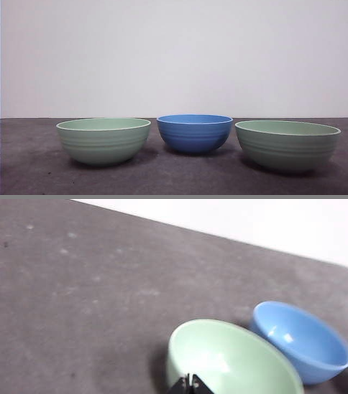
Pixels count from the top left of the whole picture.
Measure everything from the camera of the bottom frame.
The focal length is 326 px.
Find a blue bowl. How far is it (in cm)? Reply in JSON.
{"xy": [300, 342], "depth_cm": 49.0}
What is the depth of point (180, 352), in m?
0.332
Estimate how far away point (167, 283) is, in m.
0.547
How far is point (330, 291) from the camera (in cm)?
84.3
